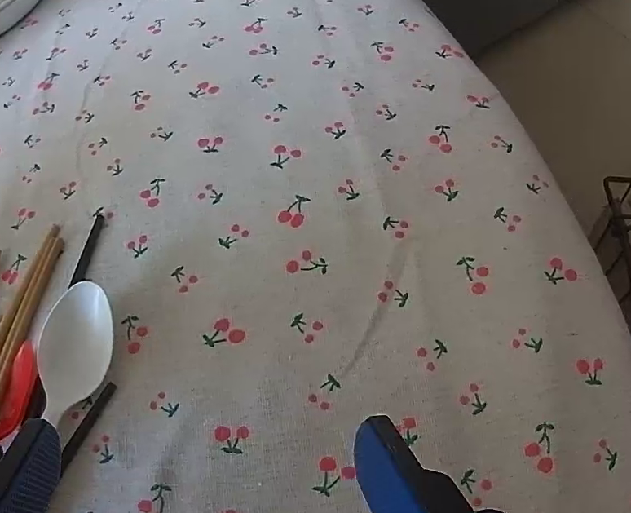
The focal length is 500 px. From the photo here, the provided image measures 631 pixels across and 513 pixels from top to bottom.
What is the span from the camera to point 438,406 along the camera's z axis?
18.4 cm

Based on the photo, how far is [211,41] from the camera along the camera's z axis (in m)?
0.306

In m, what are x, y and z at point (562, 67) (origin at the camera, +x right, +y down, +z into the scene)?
(0.410, -0.303, 0.703)

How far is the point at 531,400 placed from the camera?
18.0 cm

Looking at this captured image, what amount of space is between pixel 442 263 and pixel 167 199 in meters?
0.137

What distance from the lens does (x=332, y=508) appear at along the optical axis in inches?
6.61

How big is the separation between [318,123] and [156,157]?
89mm

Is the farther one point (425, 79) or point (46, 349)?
point (425, 79)

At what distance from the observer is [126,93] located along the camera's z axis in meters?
0.288

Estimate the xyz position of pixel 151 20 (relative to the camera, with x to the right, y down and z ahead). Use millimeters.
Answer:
(-112, -175, 326)

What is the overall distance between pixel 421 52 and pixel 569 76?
56.2 cm

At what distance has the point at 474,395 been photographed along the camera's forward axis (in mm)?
185

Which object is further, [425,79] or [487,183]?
[425,79]

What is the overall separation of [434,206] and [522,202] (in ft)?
0.146

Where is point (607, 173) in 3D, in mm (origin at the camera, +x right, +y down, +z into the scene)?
(416, -120, 615)

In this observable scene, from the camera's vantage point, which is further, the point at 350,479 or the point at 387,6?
the point at 387,6

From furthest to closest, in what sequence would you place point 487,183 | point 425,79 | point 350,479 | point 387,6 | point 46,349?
point 387,6 → point 425,79 → point 487,183 → point 46,349 → point 350,479

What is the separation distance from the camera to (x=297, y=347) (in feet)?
0.661

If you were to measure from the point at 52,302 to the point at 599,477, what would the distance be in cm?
25.7

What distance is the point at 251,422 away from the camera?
187mm

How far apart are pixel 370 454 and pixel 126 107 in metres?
0.256

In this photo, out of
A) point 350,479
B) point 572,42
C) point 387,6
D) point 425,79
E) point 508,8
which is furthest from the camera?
point 572,42

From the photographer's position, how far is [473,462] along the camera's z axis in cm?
17.1
